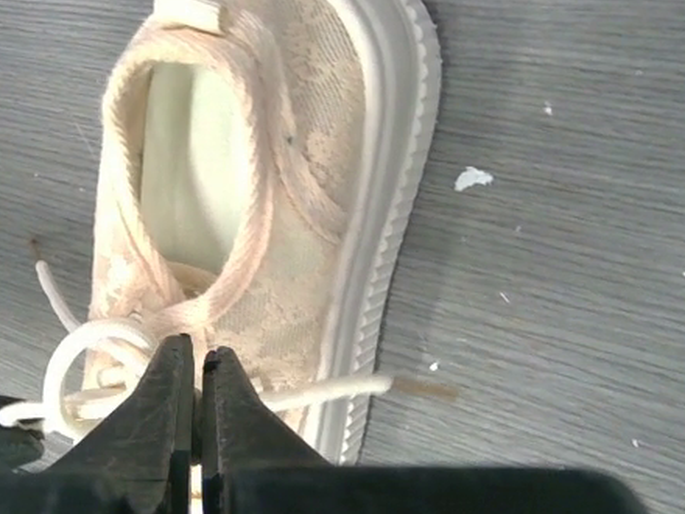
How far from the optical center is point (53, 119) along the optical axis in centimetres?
24.9

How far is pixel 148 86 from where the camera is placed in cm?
15.3

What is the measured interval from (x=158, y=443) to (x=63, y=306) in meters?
0.208

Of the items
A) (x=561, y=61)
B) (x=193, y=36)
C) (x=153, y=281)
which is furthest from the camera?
(x=561, y=61)

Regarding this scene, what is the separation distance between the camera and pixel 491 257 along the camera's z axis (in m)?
0.215

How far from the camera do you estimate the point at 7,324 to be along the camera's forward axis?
28.9cm

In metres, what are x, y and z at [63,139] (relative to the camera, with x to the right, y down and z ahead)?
(-0.109, -0.046, 0.250)

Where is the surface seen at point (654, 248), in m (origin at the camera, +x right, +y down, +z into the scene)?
(0.083, -0.002, 0.201)

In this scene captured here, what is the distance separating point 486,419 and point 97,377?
0.421 ft

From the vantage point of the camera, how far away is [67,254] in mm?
265

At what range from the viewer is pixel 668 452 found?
21.6cm

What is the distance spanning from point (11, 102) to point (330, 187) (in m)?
0.165

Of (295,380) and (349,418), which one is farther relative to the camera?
(349,418)

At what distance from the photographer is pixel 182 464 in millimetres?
81

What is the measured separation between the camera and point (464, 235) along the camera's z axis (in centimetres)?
21.5

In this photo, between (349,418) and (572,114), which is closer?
(572,114)

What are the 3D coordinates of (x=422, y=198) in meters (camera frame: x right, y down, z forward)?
(0.023, -0.018, 0.216)

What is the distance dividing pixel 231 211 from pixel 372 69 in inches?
1.94

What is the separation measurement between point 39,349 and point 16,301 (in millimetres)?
25

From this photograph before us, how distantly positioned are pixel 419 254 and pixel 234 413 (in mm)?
130

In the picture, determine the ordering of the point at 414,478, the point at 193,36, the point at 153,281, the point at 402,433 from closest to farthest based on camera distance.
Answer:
the point at 414,478 → the point at 193,36 → the point at 153,281 → the point at 402,433

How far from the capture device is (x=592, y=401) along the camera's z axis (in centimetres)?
21.8
